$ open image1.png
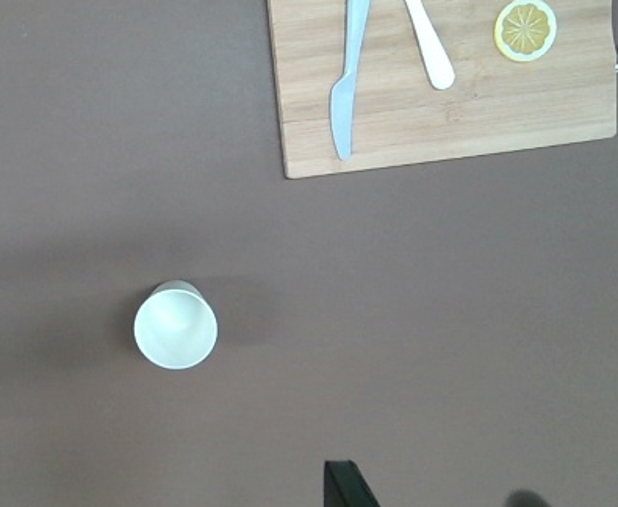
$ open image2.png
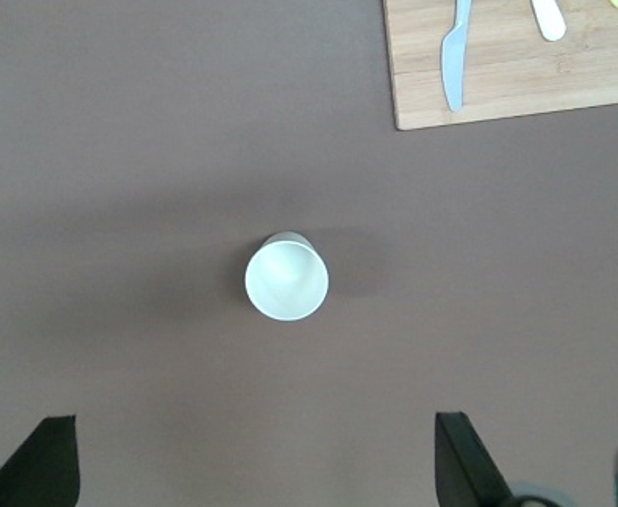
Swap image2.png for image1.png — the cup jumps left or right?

left

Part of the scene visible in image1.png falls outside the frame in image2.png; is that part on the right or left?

right

